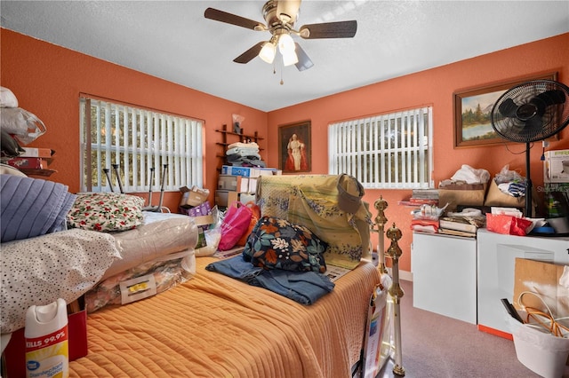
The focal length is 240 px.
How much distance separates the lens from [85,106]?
2.51 meters

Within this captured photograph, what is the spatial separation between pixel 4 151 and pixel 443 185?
3.44 m

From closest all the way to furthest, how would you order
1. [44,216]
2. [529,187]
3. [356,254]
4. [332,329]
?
[44,216], [332,329], [356,254], [529,187]

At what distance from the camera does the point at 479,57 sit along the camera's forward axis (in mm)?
2555

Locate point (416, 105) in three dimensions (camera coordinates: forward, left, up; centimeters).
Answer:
(295, -164, 105)

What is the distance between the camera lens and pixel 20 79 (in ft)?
6.86

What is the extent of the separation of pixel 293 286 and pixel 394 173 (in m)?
2.58

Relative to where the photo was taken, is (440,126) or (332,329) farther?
(440,126)

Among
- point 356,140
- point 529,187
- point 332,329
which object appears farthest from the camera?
point 356,140

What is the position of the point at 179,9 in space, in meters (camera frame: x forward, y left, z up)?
(1.85, 0.82, 1.40)

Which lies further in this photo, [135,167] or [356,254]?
[135,167]

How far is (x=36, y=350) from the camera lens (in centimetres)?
61

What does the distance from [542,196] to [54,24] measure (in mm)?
4551

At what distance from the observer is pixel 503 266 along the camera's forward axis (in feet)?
6.42

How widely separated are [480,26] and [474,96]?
749 mm

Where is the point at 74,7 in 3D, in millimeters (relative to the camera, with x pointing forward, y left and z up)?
(1818, 1613, 1395)

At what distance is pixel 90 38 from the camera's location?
2199mm

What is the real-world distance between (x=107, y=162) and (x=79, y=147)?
28 cm

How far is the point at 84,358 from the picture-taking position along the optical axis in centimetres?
72

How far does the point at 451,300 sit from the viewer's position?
2229 millimetres

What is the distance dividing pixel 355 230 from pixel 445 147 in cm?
206

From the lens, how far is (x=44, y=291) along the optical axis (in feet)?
2.22

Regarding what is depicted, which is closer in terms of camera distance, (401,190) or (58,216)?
(58,216)
